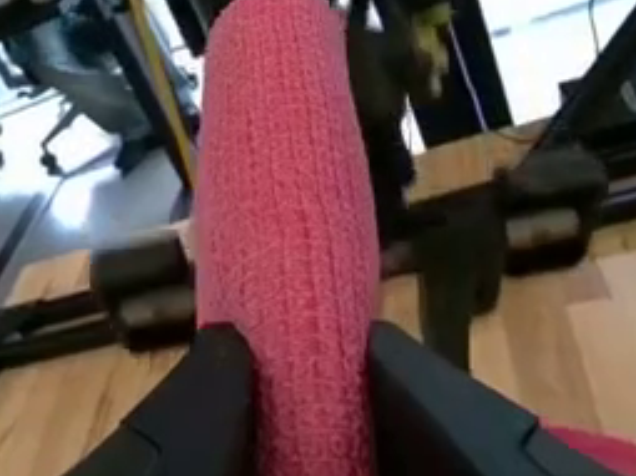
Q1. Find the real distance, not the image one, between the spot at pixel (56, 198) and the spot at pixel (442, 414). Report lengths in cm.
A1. 303.7 centimetres

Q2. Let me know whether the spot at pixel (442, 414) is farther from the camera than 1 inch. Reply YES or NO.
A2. YES

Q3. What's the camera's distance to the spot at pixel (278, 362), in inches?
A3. 3.8 inches

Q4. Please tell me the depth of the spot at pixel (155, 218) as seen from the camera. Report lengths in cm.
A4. 252.9 centimetres

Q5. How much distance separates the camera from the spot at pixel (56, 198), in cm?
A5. 294.1 centimetres

